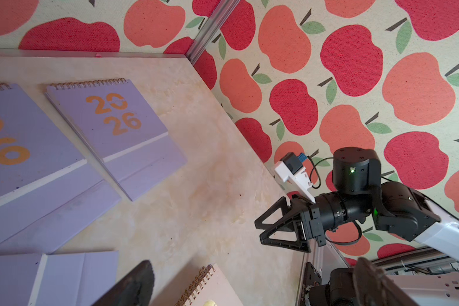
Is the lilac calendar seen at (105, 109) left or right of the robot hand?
Left.
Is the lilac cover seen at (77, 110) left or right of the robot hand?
Left.
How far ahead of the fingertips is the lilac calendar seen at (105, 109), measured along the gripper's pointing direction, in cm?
29.8 centimeters.
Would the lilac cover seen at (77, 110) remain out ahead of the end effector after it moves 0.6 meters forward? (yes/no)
No.
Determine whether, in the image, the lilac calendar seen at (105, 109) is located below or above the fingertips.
Above.
